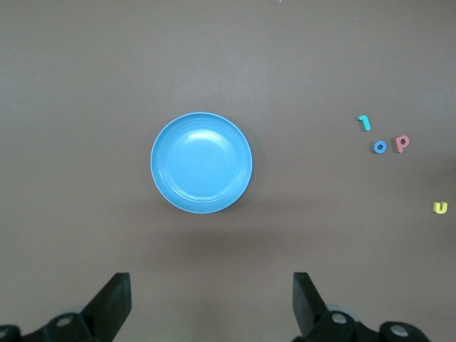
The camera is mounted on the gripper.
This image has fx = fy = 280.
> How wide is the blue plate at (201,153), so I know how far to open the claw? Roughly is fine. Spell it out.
One hundred ninety-six millimetres.
